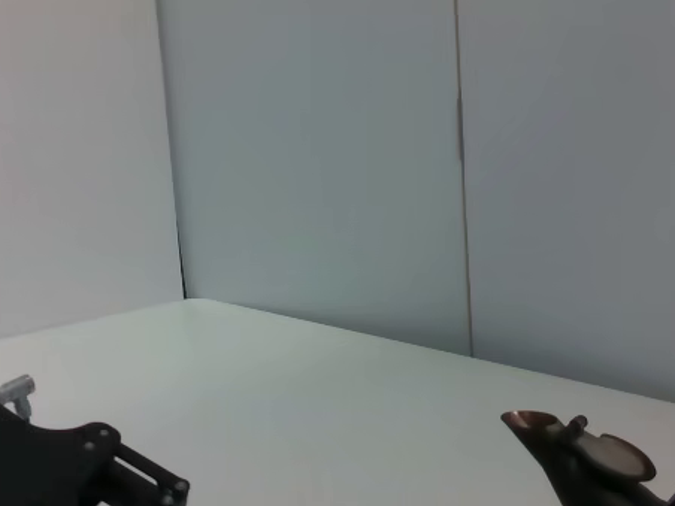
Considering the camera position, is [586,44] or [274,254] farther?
[274,254]

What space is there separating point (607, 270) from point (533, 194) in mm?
78

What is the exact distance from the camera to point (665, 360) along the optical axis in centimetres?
62.2

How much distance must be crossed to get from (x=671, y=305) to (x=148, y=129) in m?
0.580

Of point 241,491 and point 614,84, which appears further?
point 614,84

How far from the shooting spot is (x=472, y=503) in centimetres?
46.2

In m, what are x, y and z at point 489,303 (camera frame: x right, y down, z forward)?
(0.121, 0.041, 0.726)

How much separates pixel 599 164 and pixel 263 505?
0.333 metres

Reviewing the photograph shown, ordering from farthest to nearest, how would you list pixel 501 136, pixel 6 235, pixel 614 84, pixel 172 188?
pixel 172 188, pixel 6 235, pixel 501 136, pixel 614 84

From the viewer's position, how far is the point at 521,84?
0.667 metres

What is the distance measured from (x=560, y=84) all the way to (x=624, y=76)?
4.9 centimetres

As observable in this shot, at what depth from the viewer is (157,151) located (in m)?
0.982

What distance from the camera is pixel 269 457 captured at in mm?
535

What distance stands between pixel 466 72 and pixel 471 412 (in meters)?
0.265

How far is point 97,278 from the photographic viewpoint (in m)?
0.946

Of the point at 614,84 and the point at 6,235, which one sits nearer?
the point at 614,84

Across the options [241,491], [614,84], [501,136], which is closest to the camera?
[241,491]

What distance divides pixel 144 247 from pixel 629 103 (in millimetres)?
556

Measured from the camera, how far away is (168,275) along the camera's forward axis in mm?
1007

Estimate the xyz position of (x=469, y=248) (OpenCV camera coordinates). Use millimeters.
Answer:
(106, -3, 730)

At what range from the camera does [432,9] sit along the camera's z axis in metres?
0.715

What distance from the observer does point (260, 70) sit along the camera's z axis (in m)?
0.869

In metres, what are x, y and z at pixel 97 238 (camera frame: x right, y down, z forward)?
(-0.252, -0.016, 0.942)
